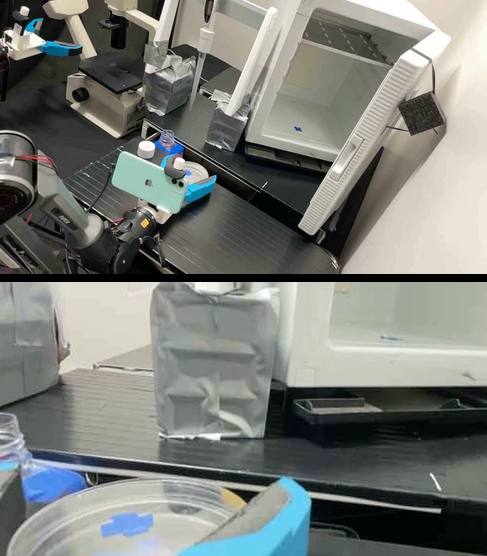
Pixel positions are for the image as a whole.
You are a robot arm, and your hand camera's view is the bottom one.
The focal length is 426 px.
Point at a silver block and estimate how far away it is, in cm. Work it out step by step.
Pixel: (211, 370)
Edges: (208, 438), (215, 293)
Size in pixels = √((215 - 208)² + (438 - 293)²) = 145 px
Physical size ≈ 11.3 cm
Distance from the camera = focal length · physical size / size in pixels = 426 · 11.3 / 145 = 33.2 cm
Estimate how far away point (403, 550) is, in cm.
20.9
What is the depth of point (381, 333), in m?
0.52
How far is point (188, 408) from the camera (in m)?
0.34
